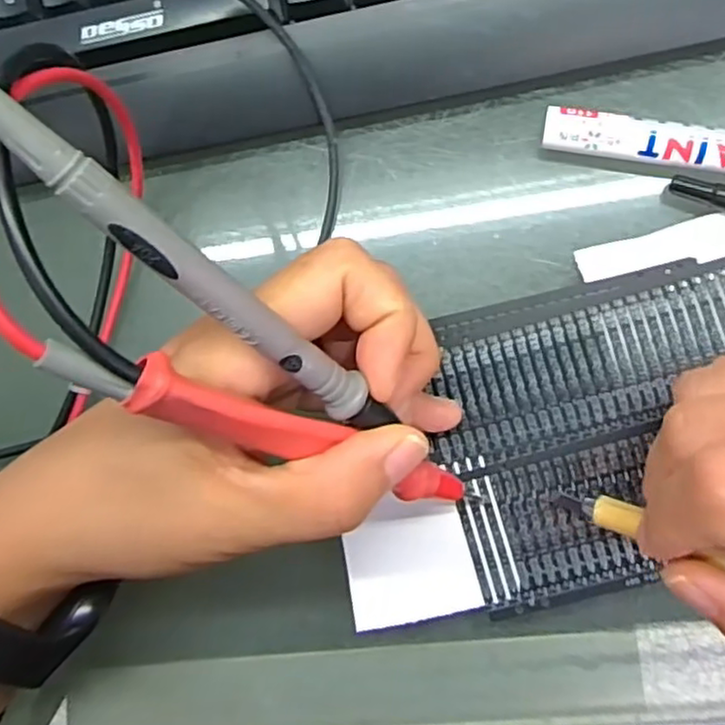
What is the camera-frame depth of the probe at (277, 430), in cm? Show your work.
Edges: (45, 348), (464, 492)
Actual size across the view ≈ 12.0 cm
Size in the image = √((464 − 45)² + (492 − 348)²) = 443 px
Focal length ≈ 670 px
Depth = focal length × actual size / size in the image = 670 × 12.0 / 443 = 18.1 cm
